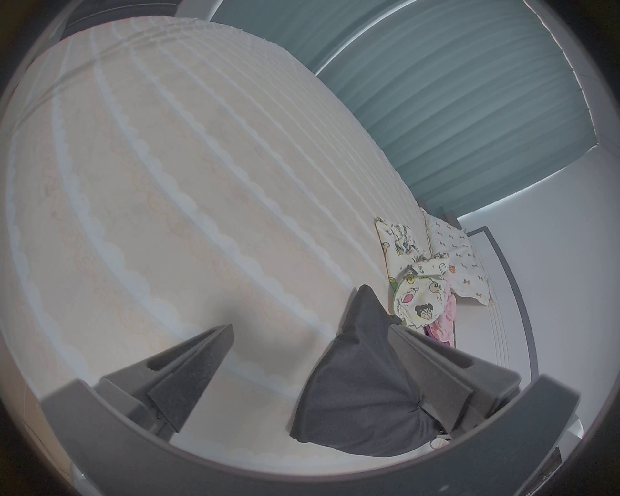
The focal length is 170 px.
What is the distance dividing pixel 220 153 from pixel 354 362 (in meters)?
0.29

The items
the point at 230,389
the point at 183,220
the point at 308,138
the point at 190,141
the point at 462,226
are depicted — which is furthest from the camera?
the point at 462,226

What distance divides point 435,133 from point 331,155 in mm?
1315

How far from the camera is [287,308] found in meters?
0.16

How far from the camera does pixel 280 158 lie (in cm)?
23.8

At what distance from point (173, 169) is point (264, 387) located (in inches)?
8.70

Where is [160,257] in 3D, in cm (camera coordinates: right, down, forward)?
(-11.5, 0.7, 10.3)

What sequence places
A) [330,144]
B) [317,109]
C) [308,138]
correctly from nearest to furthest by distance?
[308,138], [330,144], [317,109]

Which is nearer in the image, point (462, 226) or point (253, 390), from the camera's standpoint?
point (253, 390)

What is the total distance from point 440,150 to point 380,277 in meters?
1.46

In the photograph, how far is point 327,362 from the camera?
0.531 feet

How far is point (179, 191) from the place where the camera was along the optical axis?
4.99 inches

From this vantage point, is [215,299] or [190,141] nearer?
[215,299]

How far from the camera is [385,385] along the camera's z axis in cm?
18.4

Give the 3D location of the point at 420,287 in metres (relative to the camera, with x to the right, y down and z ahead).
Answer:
(0.256, 0.090, 0.339)

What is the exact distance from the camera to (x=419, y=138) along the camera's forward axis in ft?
3.45

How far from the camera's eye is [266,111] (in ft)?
0.86

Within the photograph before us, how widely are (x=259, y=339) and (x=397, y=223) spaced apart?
0.54m

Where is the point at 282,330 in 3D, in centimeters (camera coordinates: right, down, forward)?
(-2.7, 8.0, 15.1)

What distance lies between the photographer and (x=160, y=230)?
0.354 ft

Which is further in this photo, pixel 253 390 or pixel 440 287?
pixel 440 287

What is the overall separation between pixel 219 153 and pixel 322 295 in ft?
0.69

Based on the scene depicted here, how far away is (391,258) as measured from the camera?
0.34 metres
